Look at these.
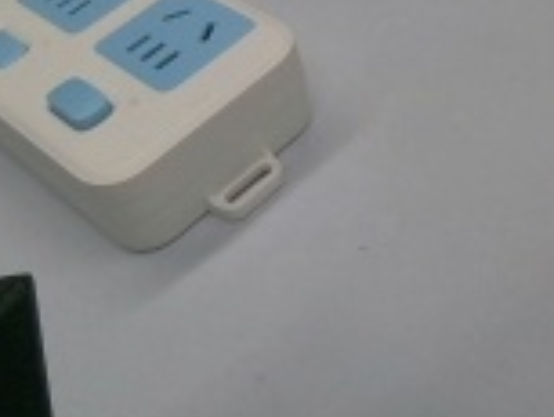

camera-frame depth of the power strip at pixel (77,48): 0.231 metres.
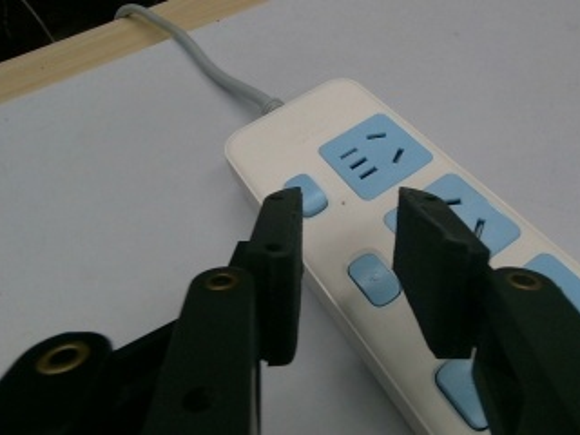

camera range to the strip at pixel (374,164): 0.149 metres.
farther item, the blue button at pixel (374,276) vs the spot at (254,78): The spot at (254,78).
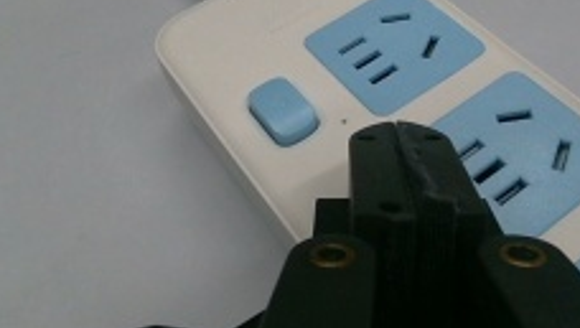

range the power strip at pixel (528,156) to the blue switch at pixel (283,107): 0.055 metres.
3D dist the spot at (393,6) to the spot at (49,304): 0.116 metres.
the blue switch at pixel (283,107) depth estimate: 0.129 metres.
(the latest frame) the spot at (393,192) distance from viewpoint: 0.082 metres.
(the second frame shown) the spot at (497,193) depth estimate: 0.165 metres.
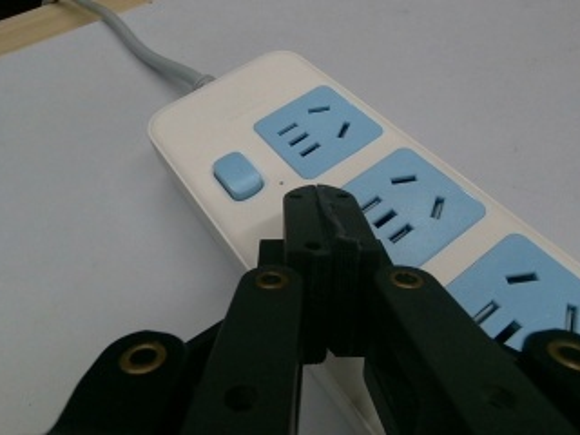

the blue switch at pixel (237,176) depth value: 0.126 metres.
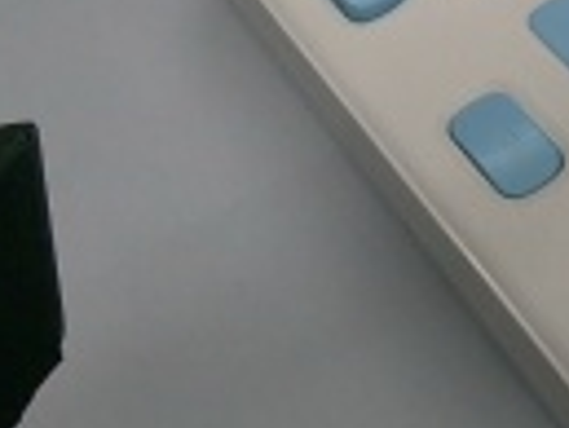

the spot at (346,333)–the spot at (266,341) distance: 0.014 metres.
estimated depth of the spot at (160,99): 0.196 metres.
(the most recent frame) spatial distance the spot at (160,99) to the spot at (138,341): 0.050 metres.
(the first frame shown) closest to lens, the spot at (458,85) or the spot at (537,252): The spot at (537,252).
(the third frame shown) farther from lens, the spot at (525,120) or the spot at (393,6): The spot at (393,6).
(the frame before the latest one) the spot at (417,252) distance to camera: 0.107 metres.
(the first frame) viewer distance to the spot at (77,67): 0.225 metres.
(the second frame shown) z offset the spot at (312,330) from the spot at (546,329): 0.092 metres.
